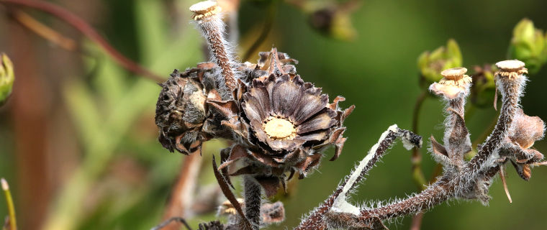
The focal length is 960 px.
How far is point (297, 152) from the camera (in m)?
0.10
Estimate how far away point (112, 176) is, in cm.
20.6
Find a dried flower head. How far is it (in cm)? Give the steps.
Location: (281, 123)
Edges: (266, 194), (294, 60)
Apparent span = sqrt((294 - 266)^2 + (194 - 60)^2) = 137 px
Actual span: about 1.5 cm
Depth = focal length * actual span / apparent span = 960 * 1.5 / 137 = 10.5 cm
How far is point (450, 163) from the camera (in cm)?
10.7
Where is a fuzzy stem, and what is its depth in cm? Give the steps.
Location: (468, 172)
Edges: (364, 222), (524, 80)
Apparent span = sqrt((524 - 364)^2 + (222 - 80)^2) = 214 px
Actual span: about 2.4 cm
Depth = focal length * actual span / apparent span = 960 * 2.4 / 214 = 10.8 cm
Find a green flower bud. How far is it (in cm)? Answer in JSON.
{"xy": [439, 61], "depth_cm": 15.3}
